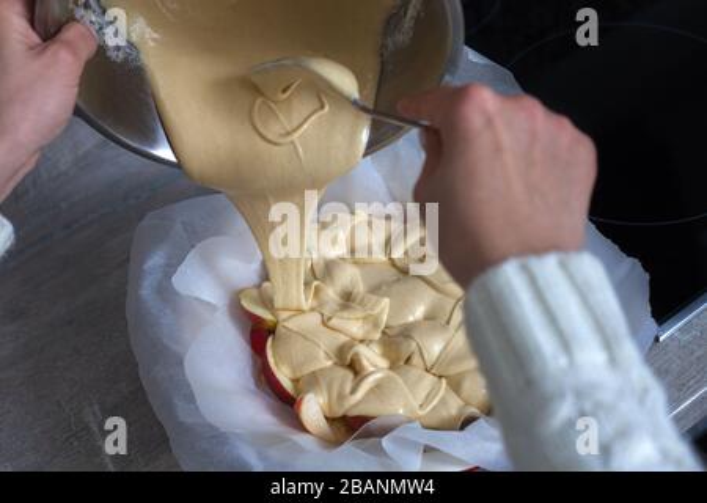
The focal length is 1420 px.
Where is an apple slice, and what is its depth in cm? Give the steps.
Position in the image: (277, 378)
Edges: (267, 338), (291, 406)
Size in the image = sqrt((291 - 267)^2 + (406 - 338)^2) = 72 px
True size ≈ 4.9 cm
Distance from the camera = focal length * true size / size in the image = 1420 * 4.9 / 72 = 96.6 cm
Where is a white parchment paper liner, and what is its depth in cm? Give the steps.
Position in the image: (227, 367)
Edges: (137, 352), (646, 291)
Size in the image = sqrt((646 - 137)^2 + (352 - 291)^2) = 513 px
True size ≈ 34.8 cm
Distance from the camera = focal length * true size / size in the image = 1420 * 34.8 / 513 = 96.3 cm
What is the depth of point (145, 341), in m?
0.951
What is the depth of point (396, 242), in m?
1.072
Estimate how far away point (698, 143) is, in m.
1.046
